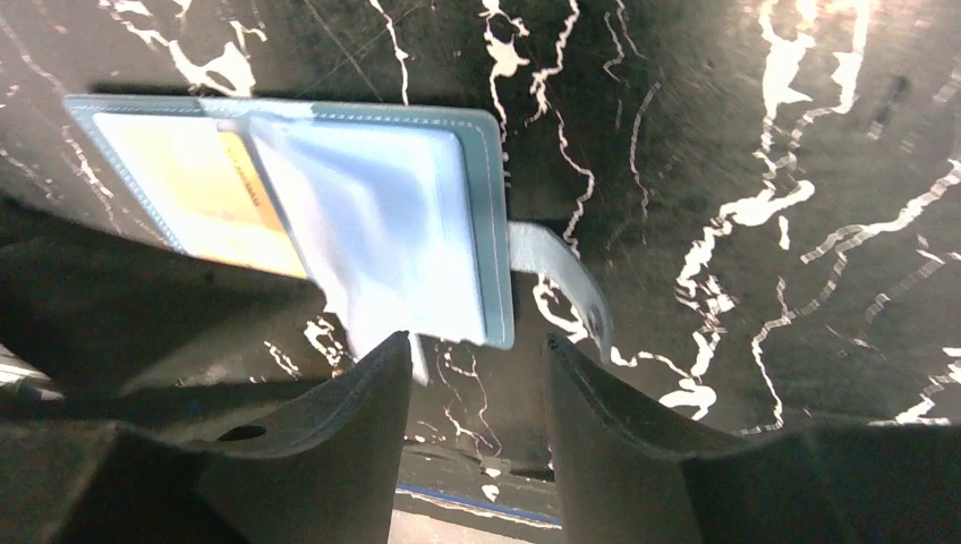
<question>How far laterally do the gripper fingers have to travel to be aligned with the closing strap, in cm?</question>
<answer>2.8 to the right</answer>
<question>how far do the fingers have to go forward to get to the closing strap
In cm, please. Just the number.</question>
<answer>3.1</answer>
